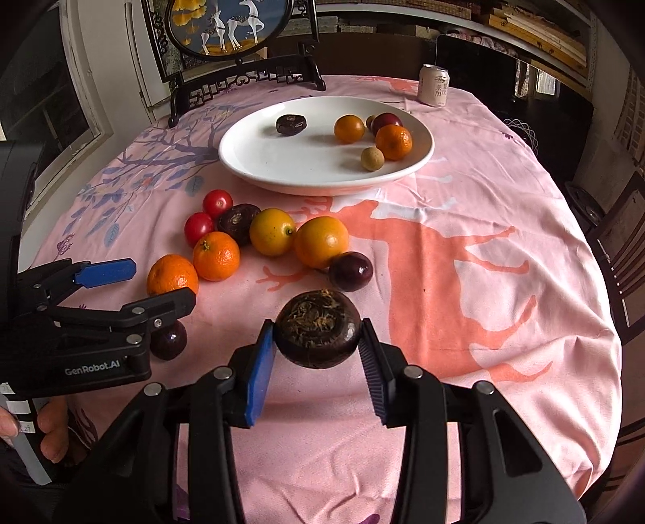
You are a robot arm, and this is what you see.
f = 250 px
> Check whether the distance from the camera to point column 296, row 367 exceeds 3.2 in.
A) Yes B) No
A) Yes
> Check whether the distance from the camera to point column 322, row 121 exceeds 32 in.
A) No B) Yes
A) No
> Check whether the distance from the camera to point column 169, row 312 exceeds 9 in.
A) No B) Yes
A) No
> Check whether the distance from the camera to point column 207, row 105 exceeds 9.2 in.
A) No B) Yes
B) Yes
> Check whether the distance from the camera to point column 303, row 109 exceeds 23 in.
A) Yes B) No
B) No
> Check whether the distance from the camera to point column 523, row 265 exceeds 20 in.
A) No B) Yes
A) No
